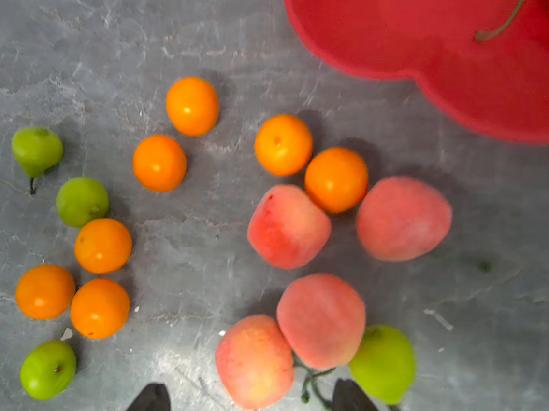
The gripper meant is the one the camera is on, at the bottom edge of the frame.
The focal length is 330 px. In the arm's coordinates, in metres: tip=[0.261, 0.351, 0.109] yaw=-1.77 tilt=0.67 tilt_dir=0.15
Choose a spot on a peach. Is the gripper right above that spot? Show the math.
Peach: at (252, 354)
Spot straight below the gripper: (288, 346)
Offset right in the picture ≈ -0.017 m
Offset up in the picture ≈ -0.003 m
Picture right, in the arm's axes = (cos(yaw), sin(yaw)) = (cos(-1.77), sin(-1.77)) = (-0.198, -0.980)
Picture up, in the arm's axes = (-sin(yaw), cos(yaw)) = (0.980, -0.198)
Move = offset right · picture right + offset up · picture up = -0.017 · (-0.198, -0.980) + (-0.003) · (0.980, -0.198) = (0.000, 0.017) m
Goal = tip + move = (0.261, 0.351) + (0.000, 0.017) = (0.261, 0.368) m
Length of the move = √(0.000² + 0.017²) = 0.017 m
Lined up (within 0.02 m)? 0.017 < 0.02, so yes
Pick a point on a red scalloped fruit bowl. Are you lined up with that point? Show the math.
Red scalloped fruit bowl: at (387, 6)
Spot straight below the gripper: (288, 346)
Offset right in the picture ≈ 0.058 m
Offset up in the picture ≈ 0.181 m
Picture right, in the arm's axes = (cos(yaw), sin(yaw)) = (cos(-1.77), sin(-1.77)) = (-0.198, -0.980)
Picture up, in the arm's axes = (-sin(yaw), cos(yaw)) = (0.980, -0.198)
Move = offset right · picture right + offset up · picture up = 0.058 · (-0.198, -0.980) + 0.181 · (0.980, -0.198) = (0.166, -0.093) m
Goal = tip + move = (0.261, 0.351) + (0.166, -0.093) = (0.427, 0.258) m
Length of the move = √(0.166² + (-0.093)²) = 0.190 m
Lined up (within 0.02 m)? 0.190 ≥ 0.02, so no
